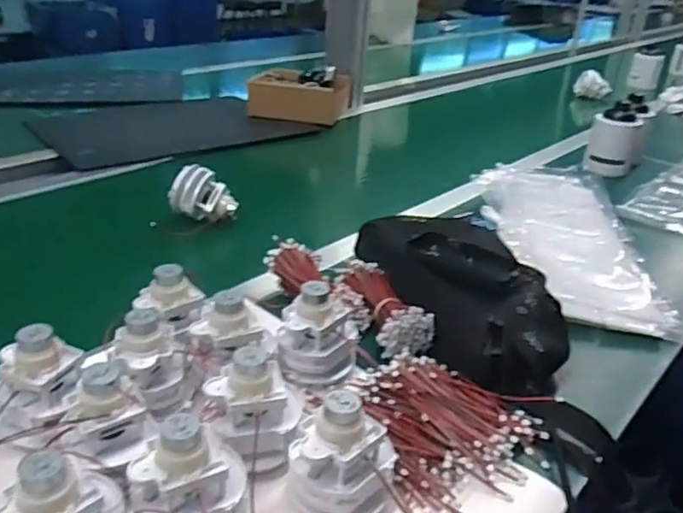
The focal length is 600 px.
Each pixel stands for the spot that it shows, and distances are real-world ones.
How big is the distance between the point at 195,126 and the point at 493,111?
169.7 centimetres

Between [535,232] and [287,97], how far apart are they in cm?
69.9

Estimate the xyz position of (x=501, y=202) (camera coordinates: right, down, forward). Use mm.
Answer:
(238, -81, 906)

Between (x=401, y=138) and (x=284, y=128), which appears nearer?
(x=284, y=128)

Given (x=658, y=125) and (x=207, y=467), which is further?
(x=658, y=125)

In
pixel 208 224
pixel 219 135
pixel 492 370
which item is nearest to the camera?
pixel 492 370

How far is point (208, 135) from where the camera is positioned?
49.15 inches

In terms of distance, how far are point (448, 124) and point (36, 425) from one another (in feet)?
7.969

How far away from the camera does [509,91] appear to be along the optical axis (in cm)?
250.8

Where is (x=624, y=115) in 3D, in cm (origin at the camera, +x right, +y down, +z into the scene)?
(49.8, -24.8, 108.0)

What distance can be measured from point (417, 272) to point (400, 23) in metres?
2.260

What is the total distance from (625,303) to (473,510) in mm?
359

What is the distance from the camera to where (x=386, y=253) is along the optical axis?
64.6cm

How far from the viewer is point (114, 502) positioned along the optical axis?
1.163 feet

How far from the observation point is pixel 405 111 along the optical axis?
269.6 cm

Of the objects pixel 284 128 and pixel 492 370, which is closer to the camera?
pixel 492 370

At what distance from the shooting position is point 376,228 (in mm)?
687

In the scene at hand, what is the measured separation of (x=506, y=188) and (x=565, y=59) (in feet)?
5.904

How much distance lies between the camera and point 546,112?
8.401 feet

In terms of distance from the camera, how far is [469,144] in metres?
2.650

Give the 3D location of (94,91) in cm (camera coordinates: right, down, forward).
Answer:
(-63.7, -42.6, 152.1)

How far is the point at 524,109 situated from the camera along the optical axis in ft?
8.541

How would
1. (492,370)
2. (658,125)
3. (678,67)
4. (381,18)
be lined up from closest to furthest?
(492,370)
(658,125)
(678,67)
(381,18)
